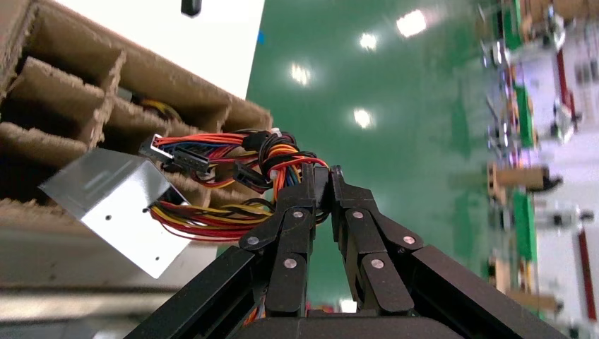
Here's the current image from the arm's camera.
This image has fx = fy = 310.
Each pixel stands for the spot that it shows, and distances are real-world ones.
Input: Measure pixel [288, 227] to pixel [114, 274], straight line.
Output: It comes to 60.7 cm.
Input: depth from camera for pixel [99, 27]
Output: Estimated at 41.3 cm.
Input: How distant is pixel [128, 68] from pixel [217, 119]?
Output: It's about 15.8 cm.
